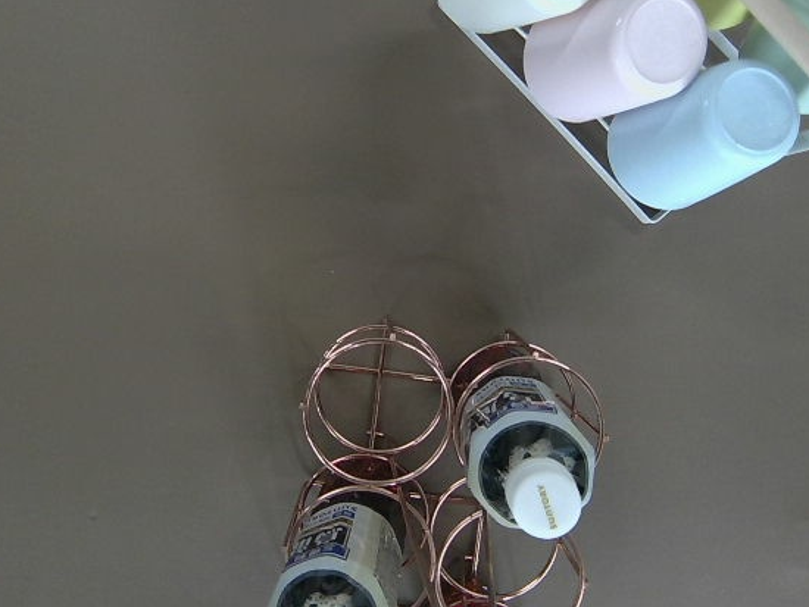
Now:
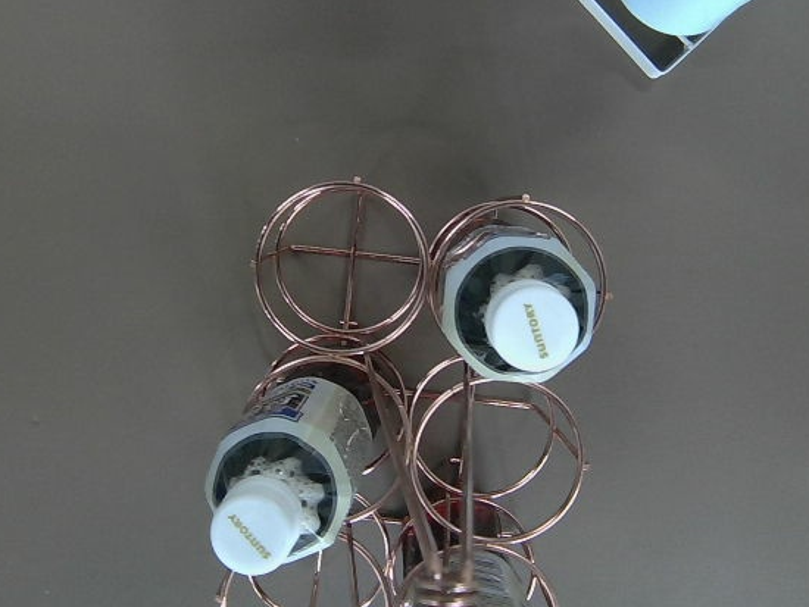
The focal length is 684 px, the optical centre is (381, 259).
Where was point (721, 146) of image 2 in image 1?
[705, 283]
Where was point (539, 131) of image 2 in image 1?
[545, 268]
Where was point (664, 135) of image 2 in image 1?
[654, 273]
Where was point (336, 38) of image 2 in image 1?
[367, 184]
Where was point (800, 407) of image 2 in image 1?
[775, 514]
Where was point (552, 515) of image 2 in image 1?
out of view
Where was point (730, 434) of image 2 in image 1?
[713, 537]
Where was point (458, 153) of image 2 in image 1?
[473, 286]
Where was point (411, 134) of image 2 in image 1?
[432, 268]
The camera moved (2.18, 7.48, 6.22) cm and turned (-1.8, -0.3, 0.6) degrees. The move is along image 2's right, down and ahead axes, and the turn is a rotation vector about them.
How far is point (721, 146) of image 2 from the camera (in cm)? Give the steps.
In image 1: (705, 283)
Lens distortion: small
With the camera's turn undone = (705, 283) rotated by (1.8, 0.3, -0.6) degrees = (709, 258)
Disparity in y = 258 - 146 = 112 px
Pixels from centre = 258 - 259 = -1 px
Depth = (focal length * move down - pixels from centre * move ahead) / disparity = (684 * 7.48 - (-1) * 6.22) / 112 = (5116.32 - (-6.22)) / 112 = 5122.54 / 112 = 45.7 cm
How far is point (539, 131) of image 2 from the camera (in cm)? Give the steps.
In image 1: (545, 268)
Lens distortion: small
With the camera's turn undone = (545, 268) rotated by (1.8, 0.3, -0.6) degrees = (549, 245)
Disparity in y = 245 - 131 = 114 px
Pixels from centre = 245 - 259 = -14 px
Depth = (focal length * move down - pixels from centre * move ahead) / disparity = (684 * 7.48 - (-14) * 6.22) / 114 = (5116.32 - (-87.08)) / 114 = 5203.4 / 114 = 45.6 cm
